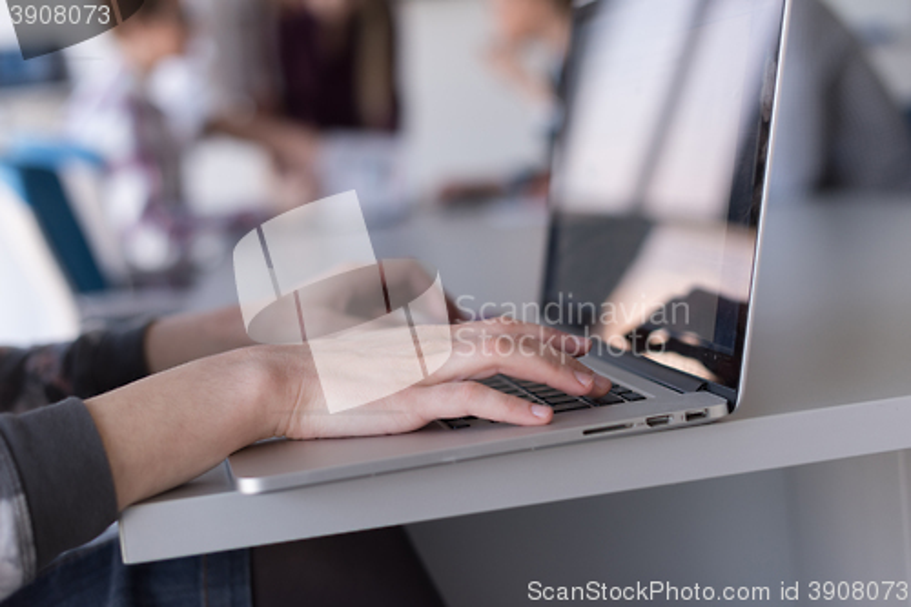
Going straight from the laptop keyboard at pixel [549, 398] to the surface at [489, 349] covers 0.039 meters.
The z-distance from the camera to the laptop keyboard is 0.554 meters.
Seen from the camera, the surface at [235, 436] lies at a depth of 0.510 meters.
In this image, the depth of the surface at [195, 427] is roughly 0.502 meters.
